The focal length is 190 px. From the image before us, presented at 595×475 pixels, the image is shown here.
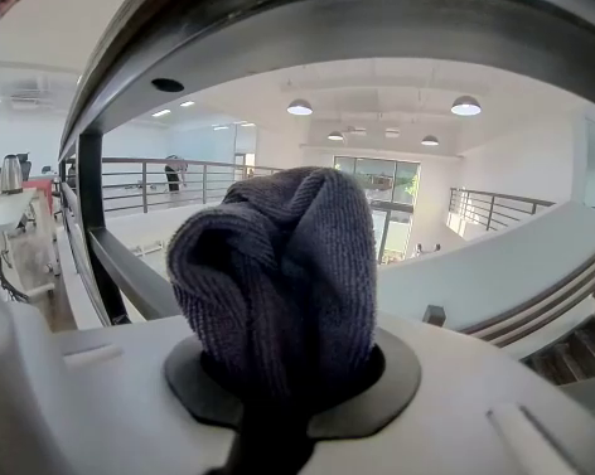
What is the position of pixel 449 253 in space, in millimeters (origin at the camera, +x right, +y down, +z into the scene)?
(923, 127, 982)

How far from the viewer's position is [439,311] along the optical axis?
3.374 feet

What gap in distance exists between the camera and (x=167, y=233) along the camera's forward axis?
2.336 m

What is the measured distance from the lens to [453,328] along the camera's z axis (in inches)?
42.49

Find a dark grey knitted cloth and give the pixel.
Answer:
(276, 270)

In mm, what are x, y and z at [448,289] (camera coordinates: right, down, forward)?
(968, 365, 1038)

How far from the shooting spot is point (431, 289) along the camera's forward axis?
1072 millimetres

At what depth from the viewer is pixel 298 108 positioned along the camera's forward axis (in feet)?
8.031

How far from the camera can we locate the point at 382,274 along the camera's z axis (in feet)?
3.705

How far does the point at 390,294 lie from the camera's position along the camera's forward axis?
3.814ft

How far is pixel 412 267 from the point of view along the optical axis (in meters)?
1.069
